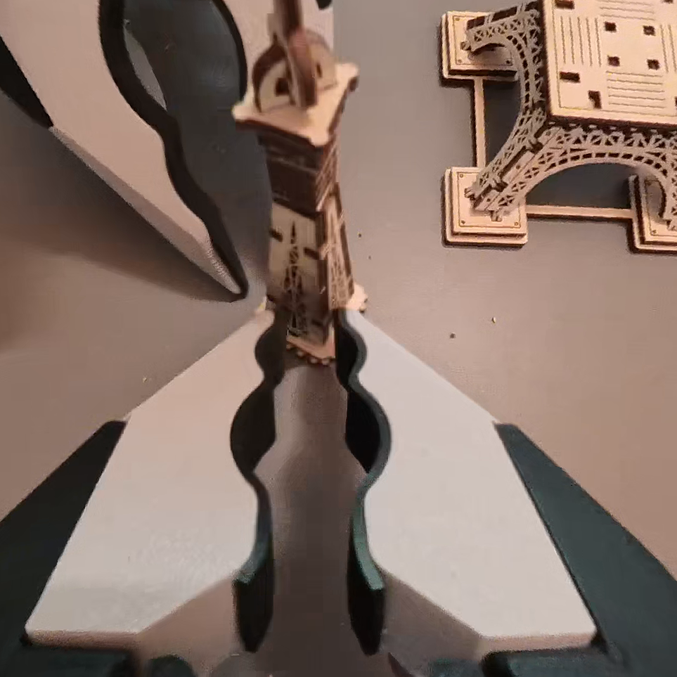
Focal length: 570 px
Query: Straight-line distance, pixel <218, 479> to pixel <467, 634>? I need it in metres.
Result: 0.039 metres
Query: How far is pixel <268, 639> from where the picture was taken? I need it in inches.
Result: 5.7 inches
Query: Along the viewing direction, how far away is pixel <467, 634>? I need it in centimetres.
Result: 6.3 centimetres
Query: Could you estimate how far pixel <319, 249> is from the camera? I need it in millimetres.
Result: 121 millimetres
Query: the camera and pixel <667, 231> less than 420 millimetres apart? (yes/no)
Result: yes
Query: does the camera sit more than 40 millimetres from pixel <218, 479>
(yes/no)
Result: yes
